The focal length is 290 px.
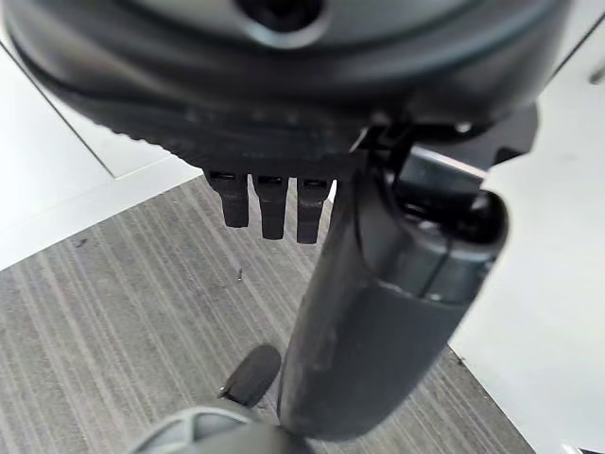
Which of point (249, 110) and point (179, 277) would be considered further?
point (179, 277)

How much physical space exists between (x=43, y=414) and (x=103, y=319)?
0.17m

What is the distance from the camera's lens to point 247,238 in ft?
2.20

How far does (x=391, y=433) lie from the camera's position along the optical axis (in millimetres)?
550

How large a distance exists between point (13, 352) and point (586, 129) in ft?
2.89

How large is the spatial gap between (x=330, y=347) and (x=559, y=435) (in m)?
0.73

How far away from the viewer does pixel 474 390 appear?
59.3 cm

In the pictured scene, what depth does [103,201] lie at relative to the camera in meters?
0.62

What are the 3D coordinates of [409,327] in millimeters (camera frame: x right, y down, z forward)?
(20, 19, 60)

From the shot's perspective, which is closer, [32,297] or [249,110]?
[249,110]

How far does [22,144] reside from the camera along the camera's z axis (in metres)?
0.44

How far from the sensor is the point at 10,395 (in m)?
0.49

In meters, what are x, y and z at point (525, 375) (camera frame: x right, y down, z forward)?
(0.374, 0.242, 0.510)

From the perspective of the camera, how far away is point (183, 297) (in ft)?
1.98

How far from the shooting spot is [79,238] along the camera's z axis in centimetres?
62.1

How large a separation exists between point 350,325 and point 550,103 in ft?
0.98

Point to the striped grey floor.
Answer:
(123, 284)
